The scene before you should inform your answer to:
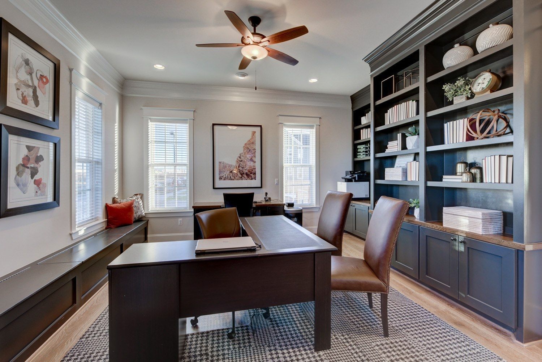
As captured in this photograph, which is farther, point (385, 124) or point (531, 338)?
point (385, 124)

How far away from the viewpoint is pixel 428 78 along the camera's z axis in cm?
264

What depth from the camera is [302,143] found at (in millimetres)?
5152

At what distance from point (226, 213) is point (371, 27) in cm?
259

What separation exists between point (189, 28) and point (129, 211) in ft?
9.01

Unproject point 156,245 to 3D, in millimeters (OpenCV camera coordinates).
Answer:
(-784, 446, 1692)

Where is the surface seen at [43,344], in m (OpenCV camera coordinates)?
(-1.68, 1.20, 1.82)

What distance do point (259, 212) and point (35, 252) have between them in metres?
2.97

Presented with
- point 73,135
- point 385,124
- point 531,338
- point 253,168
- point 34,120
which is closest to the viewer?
point 531,338

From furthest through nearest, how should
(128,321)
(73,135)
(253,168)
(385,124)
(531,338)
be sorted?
(253,168) → (385,124) → (73,135) → (531,338) → (128,321)

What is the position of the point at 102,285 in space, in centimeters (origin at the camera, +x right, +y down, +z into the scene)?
(-191, 119, 280)

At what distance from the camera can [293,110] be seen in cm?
506

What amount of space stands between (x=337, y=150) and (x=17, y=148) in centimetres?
482

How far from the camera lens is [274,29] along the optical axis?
9.22ft

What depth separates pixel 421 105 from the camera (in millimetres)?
2719

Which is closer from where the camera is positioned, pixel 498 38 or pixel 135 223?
pixel 498 38

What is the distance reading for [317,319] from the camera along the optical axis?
168 centimetres

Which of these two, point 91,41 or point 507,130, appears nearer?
point 507,130

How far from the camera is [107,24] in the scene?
8.79ft

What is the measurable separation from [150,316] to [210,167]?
3.49m

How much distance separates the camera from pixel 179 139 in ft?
15.0

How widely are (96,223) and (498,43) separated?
478 cm

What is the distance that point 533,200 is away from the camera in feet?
5.94
